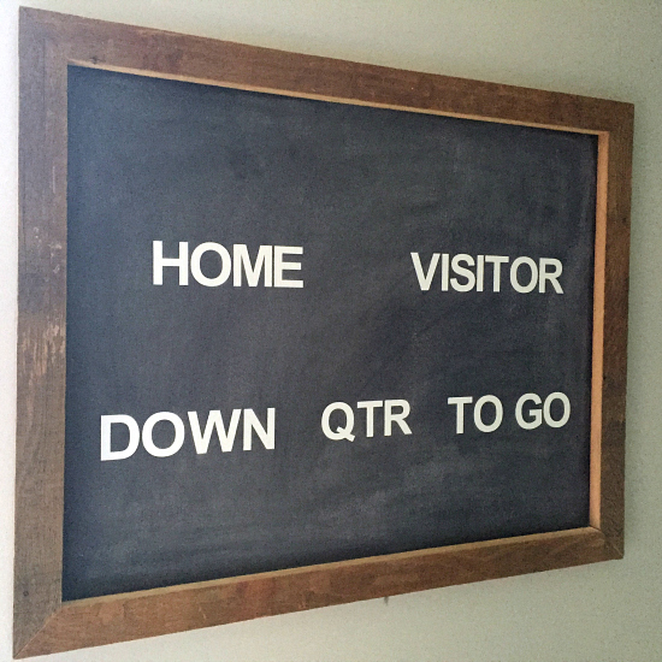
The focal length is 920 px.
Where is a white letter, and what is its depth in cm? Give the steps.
Location: (210, 429)
Edges: (193, 435), (238, 424)
Span in pixels = √((238 − 193)² + (435 − 424)²) = 46 px
Physical span ≈ 5.1 cm
Depth = focal length × physical span ÷ span in pixels = 920 × 5.1 ÷ 46 = 102.0 cm
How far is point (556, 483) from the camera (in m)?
1.158
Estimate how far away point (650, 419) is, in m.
1.216
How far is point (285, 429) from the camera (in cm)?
102.8
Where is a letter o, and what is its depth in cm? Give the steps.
Location: (151, 441)
Edges: (154, 456), (171, 413)
Span in pixels = √((171 − 154)² + (456 − 413)²) = 46 px
Physical span ≈ 4.9 cm
Depth = focal length × physical span ÷ span in pixels = 920 × 4.9 ÷ 46 = 98.0 cm
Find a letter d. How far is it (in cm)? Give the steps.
Location: (107, 437)
Edges: (114, 459), (123, 414)
Span in pixels = √((123 − 114)² + (459 − 414)²) = 46 px
Physical span ≈ 4.8 cm
Depth = focal length × physical span ÷ span in pixels = 920 × 4.8 ÷ 46 = 96.0 cm
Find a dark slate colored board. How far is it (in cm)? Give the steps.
Location: (312, 331)
Edges: (70, 349), (590, 306)
Span in pixels = √((590 − 70)² + (349 − 306)²) = 522 px
Physical span ≈ 58.5 cm
Depth = focal length × physical span ÷ span in pixels = 920 × 58.5 ÷ 522 = 103.1 cm
